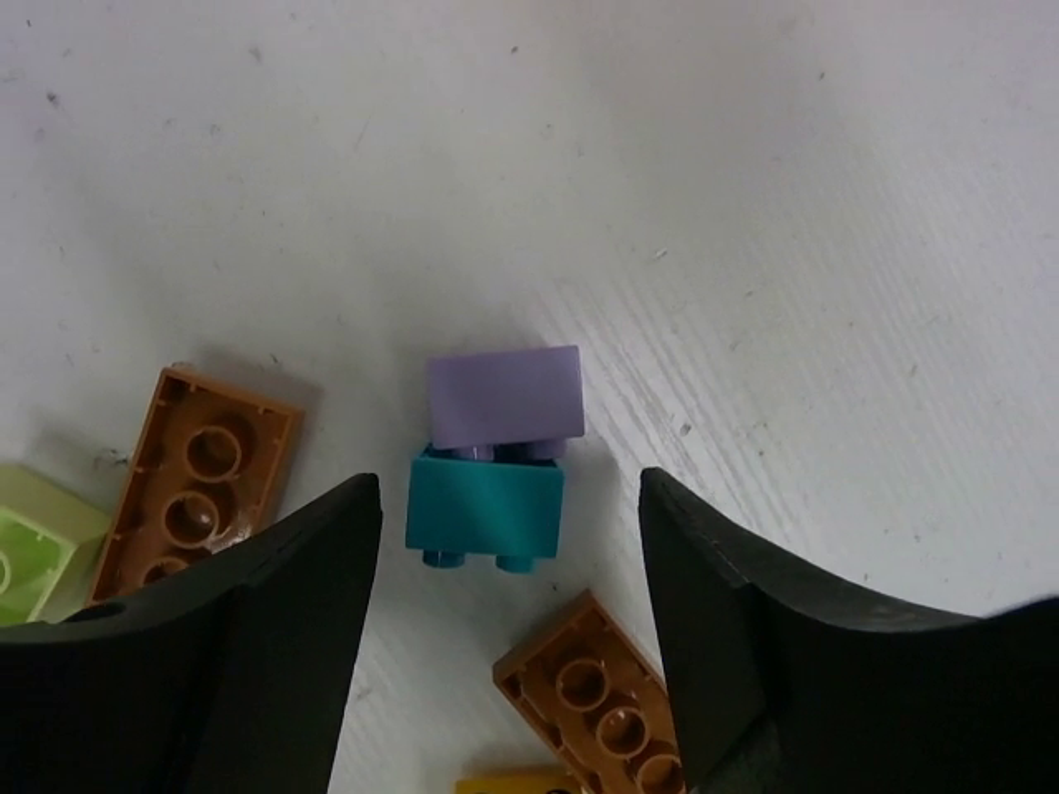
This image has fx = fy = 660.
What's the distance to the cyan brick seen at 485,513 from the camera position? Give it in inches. 5.3 inches.
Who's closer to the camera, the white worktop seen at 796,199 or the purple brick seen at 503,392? The purple brick.
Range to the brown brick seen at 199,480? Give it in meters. 0.153 meters.
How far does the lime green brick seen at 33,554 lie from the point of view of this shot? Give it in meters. 0.138 meters.
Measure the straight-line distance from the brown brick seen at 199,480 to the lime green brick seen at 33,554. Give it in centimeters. 3.5 centimeters.
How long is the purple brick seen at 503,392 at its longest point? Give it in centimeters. 3.2 centimeters.
